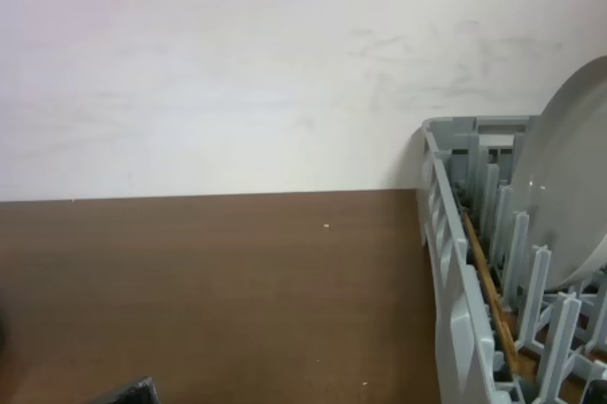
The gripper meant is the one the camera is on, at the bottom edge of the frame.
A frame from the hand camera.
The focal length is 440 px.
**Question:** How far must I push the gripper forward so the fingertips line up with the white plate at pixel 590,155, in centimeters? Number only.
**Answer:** 27.7

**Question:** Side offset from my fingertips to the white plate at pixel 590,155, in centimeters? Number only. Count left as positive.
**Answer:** -18.1

